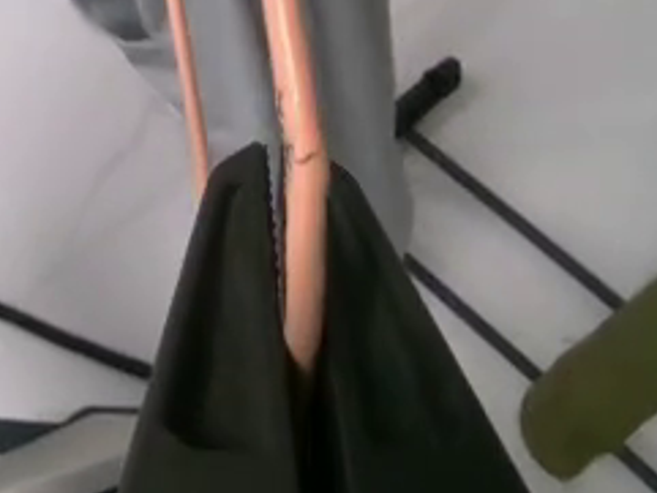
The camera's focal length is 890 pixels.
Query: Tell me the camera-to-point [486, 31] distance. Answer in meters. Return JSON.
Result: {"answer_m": 1.37}
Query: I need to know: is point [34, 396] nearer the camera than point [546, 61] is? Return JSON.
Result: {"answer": true}
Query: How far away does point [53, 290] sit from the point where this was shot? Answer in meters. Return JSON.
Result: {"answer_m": 1.21}
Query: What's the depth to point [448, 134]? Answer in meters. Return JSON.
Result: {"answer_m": 1.30}
